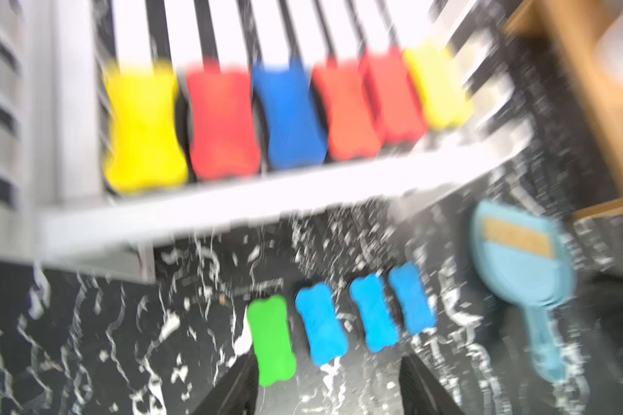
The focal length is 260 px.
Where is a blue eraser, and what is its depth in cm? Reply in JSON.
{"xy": [314, 304], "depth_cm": 26.4}
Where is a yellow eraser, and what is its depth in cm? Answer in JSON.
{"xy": [144, 164], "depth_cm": 13.3}
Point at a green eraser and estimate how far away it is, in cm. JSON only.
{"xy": [266, 312], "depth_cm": 25.0}
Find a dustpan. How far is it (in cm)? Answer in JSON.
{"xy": [533, 282], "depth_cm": 33.6}
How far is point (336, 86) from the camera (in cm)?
17.3
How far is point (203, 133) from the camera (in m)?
0.143
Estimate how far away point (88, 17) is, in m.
0.152
